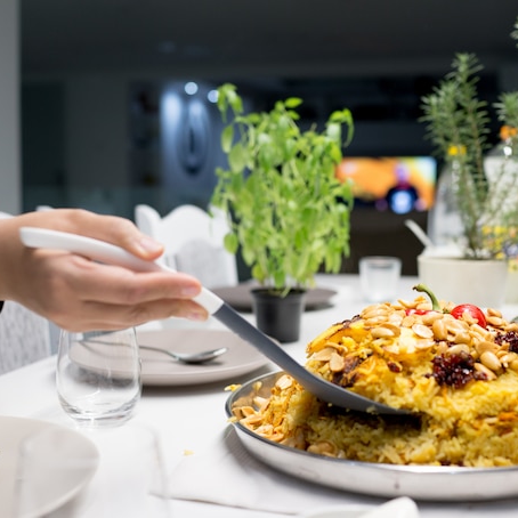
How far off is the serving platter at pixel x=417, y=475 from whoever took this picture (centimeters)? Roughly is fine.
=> Its depth is about 89cm.
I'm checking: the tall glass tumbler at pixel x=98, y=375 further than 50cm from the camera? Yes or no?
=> Yes.
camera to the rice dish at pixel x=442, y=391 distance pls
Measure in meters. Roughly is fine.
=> It's about 0.96m away.
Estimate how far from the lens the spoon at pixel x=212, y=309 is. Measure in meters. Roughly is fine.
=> Looks like 0.87m.
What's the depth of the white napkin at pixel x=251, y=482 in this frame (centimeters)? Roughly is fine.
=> 96cm, roughly.
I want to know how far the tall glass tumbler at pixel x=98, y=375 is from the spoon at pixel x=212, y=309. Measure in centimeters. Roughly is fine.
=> Straight line: 26cm.
